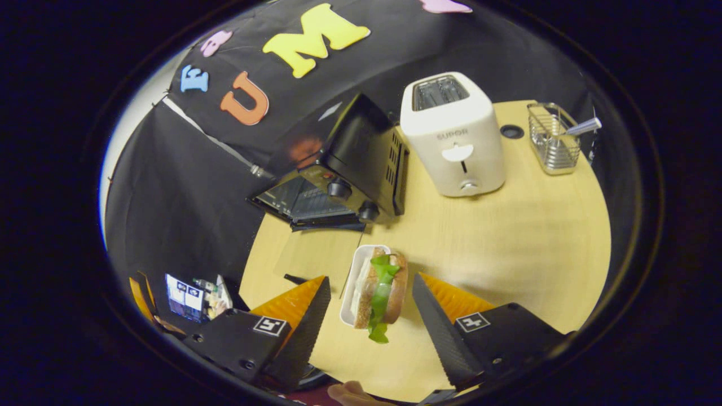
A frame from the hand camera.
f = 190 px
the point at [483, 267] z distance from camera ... 0.22 metres.
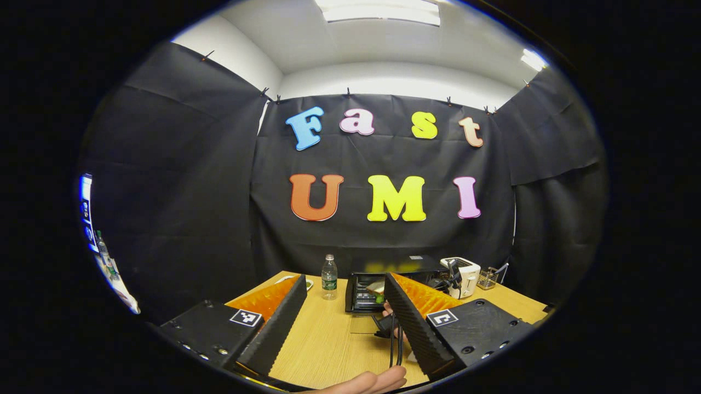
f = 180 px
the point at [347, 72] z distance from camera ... 1.26 metres.
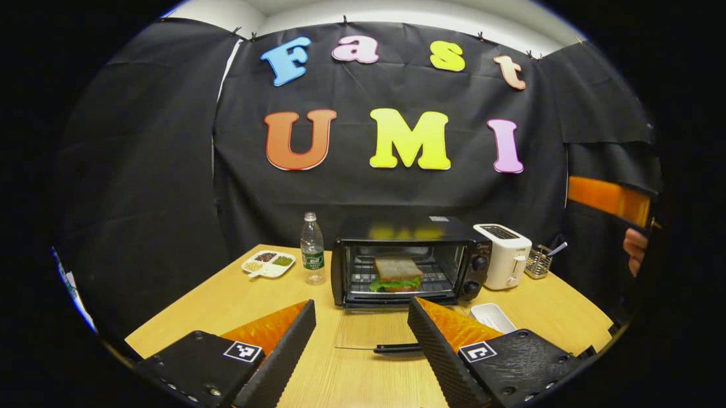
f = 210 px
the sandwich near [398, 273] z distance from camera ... 0.44 metres.
